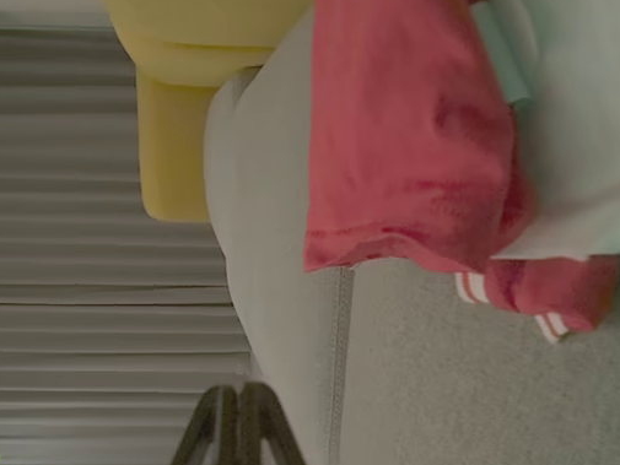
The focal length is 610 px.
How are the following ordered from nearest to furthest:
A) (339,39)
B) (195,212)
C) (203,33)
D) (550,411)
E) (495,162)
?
(495,162)
(550,411)
(339,39)
(203,33)
(195,212)

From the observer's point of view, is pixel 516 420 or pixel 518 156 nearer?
pixel 518 156

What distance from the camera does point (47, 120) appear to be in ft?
11.435

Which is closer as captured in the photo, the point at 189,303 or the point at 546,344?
the point at 546,344

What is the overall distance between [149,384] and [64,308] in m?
0.740

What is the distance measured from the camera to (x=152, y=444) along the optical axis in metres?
3.884

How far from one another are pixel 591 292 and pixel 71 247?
376.8cm

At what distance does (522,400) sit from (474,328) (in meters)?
0.038

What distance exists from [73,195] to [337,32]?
3.635 meters

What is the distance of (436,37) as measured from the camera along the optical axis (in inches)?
6.32

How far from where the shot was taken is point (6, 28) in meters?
3.380

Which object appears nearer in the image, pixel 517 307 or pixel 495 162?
pixel 495 162

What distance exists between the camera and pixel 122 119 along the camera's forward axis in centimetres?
356.7

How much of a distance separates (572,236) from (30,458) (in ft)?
14.309

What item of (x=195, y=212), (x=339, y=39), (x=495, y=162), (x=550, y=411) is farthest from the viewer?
(x=195, y=212)

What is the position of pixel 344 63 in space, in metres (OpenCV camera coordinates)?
(0.010, -0.051, 0.203)

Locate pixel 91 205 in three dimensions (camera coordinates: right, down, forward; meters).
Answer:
(-1.308, -0.170, 3.592)

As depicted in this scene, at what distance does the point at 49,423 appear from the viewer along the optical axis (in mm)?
3735

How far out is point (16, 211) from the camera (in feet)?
11.524

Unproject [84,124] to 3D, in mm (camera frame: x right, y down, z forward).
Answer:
(-1300, -621, 3524)

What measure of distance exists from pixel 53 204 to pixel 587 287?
148.00 inches

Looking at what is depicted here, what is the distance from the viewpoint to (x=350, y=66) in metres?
0.195

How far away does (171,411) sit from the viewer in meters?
3.862
